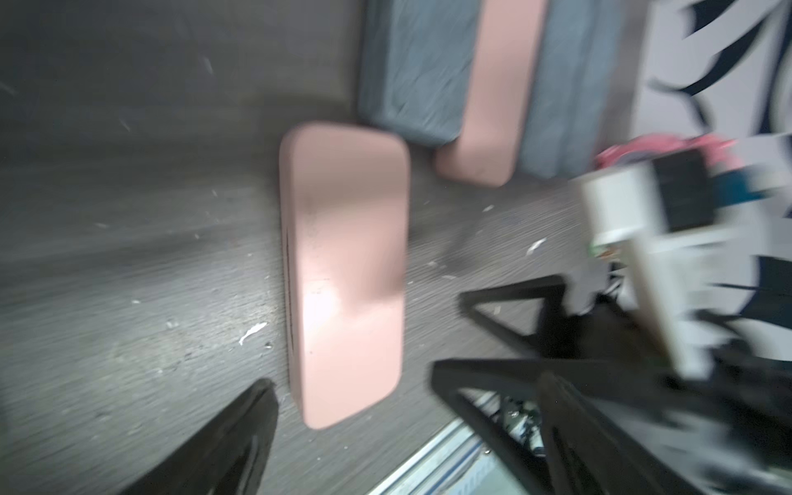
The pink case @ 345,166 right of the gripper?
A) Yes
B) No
B

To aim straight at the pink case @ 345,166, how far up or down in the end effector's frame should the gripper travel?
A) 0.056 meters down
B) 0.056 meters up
B

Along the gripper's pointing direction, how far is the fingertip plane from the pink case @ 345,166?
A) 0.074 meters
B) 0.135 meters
A

